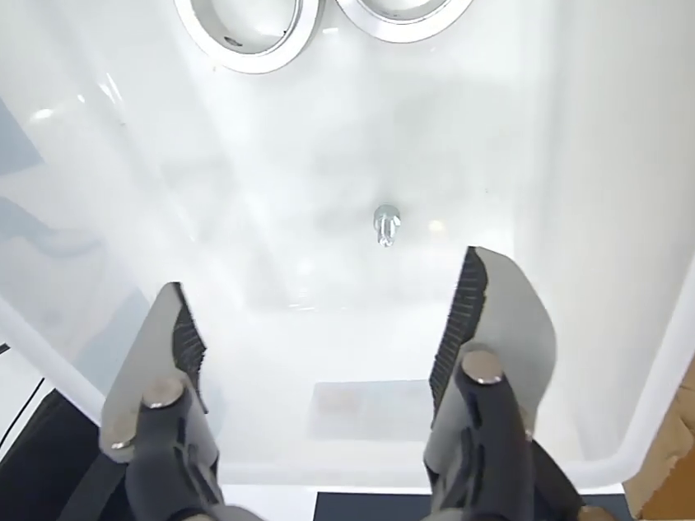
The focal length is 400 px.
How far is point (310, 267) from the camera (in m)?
0.217
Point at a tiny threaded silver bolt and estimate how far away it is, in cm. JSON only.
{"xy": [384, 223], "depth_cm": 18.5}
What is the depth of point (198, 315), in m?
0.249
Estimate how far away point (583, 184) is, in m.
0.166
